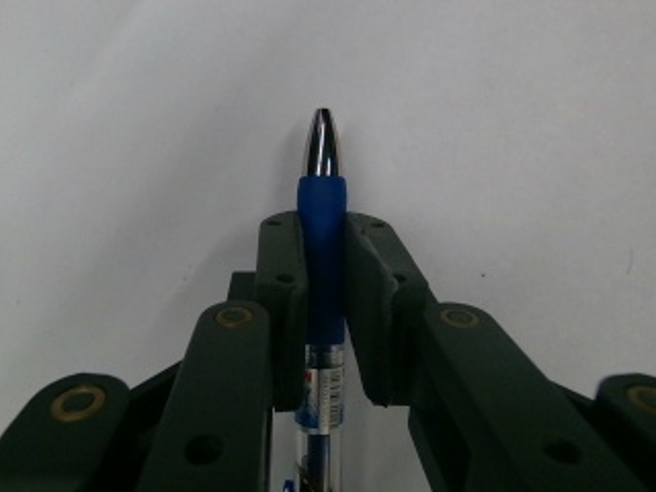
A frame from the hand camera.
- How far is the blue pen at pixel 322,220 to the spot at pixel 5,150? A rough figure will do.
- approx. 4 inches
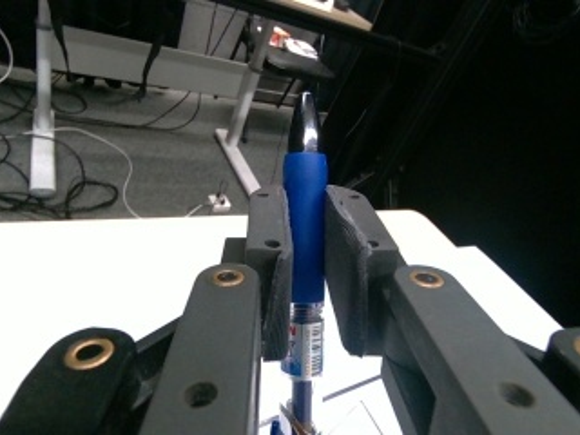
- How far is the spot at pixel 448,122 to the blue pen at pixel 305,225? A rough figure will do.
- approx. 51 inches
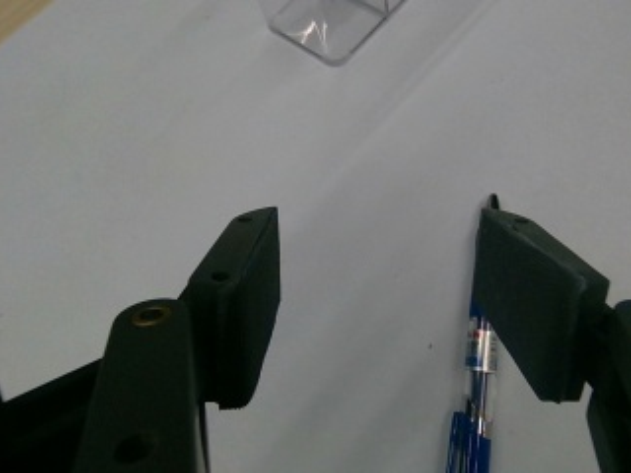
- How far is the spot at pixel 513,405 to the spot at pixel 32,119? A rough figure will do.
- approx. 12 inches
